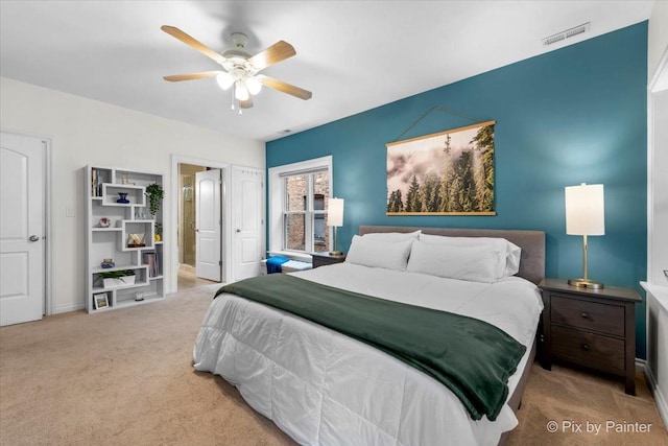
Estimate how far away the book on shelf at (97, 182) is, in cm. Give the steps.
Edges: (96, 168), (96, 196)
Physical size ≈ 34.3 cm
Size in pixels = 196 − 168 = 28 px
Focal length ≈ 290 px
Distance from the camera = focal length × physical size ÷ size in pixels = 290 × 34.3 ÷ 28 = 355.2 cm
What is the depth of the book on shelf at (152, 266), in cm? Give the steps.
Edges: (150, 252), (152, 277)
Physical size ≈ 35.7 cm
Size in pixels = √((152 − 150)² + (277 − 252)²) = 25 px
Distance from the camera = focal length × physical size ÷ size in pixels = 290 × 35.7 ÷ 25 = 414.1 cm
